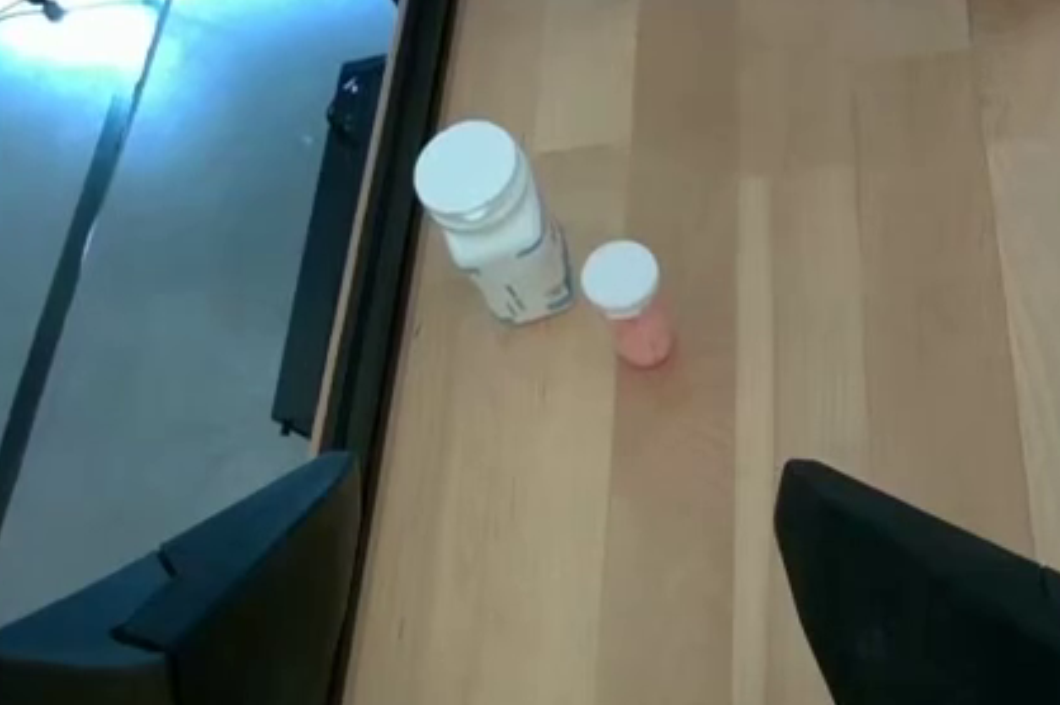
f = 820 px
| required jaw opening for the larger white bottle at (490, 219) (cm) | 3.9 |
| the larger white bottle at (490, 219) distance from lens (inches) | 11.4 |
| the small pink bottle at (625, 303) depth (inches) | 10.9 |
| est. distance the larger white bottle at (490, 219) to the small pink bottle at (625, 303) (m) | 0.056 |
